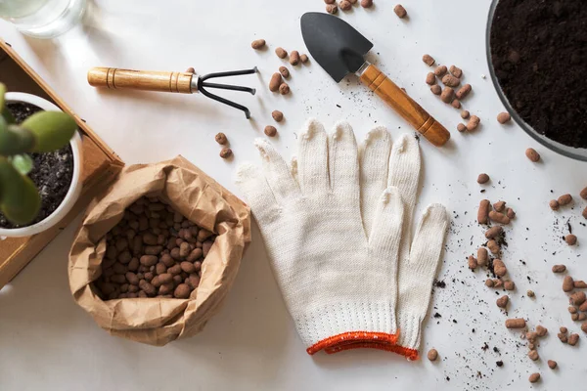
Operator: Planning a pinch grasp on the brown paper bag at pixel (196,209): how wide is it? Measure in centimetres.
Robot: 16.2 cm
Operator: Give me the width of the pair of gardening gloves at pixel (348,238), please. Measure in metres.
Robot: 0.172 m
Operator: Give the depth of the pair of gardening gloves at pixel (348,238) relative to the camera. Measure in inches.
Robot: 33.0 in
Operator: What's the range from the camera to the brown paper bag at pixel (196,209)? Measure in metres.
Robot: 0.768 m
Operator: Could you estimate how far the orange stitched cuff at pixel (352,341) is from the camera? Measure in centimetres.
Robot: 82.8 cm
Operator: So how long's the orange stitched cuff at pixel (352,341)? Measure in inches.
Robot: 3.4 in
